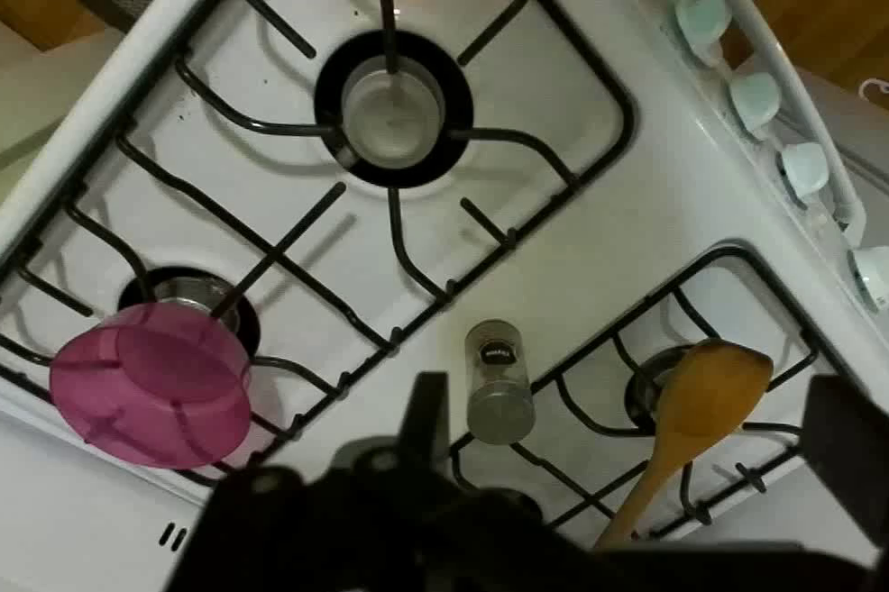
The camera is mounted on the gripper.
* **true width of the pink bowl at (x=153, y=387):** 12.0 centimeters
* **farthest of the wooden spoon at (x=697, y=405) and the jar at (x=499, y=383):** the wooden spoon
* **the stovetop at (x=584, y=248) distance from viewpoint:** 45.7 centimeters
